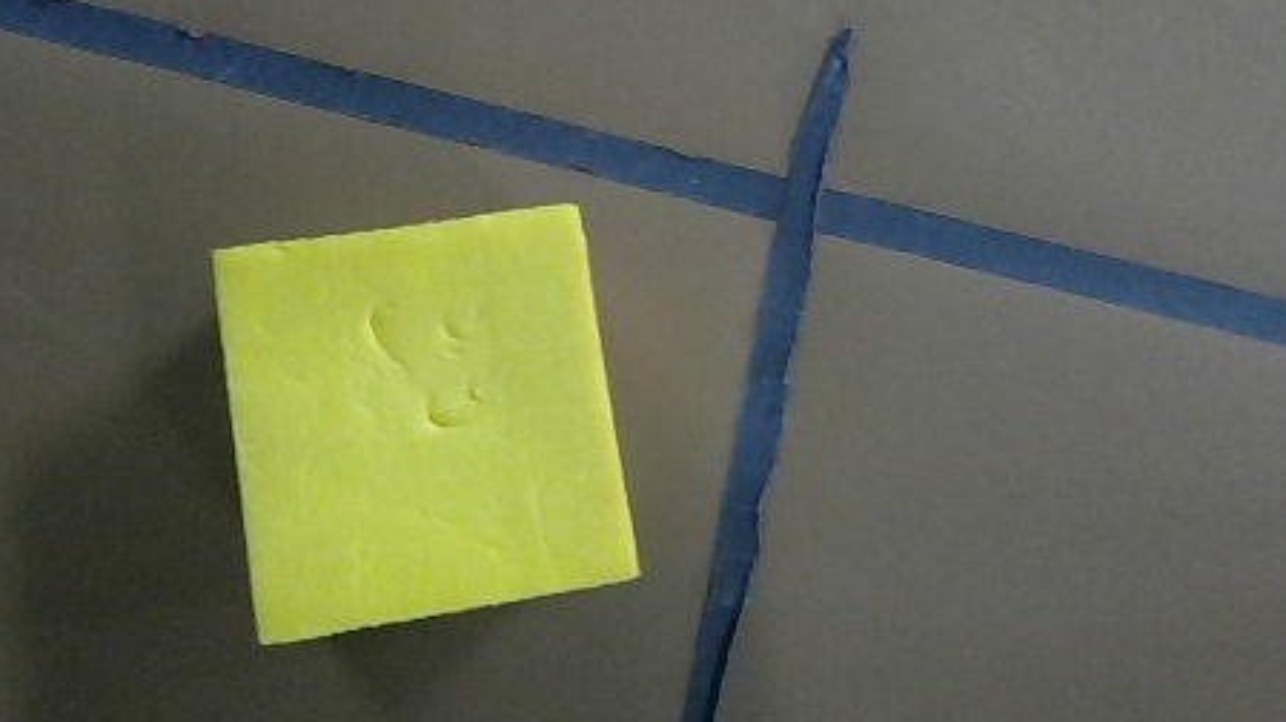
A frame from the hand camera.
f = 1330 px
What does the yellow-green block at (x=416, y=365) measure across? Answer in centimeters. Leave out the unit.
5.8
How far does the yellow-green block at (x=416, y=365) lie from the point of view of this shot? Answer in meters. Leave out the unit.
0.211
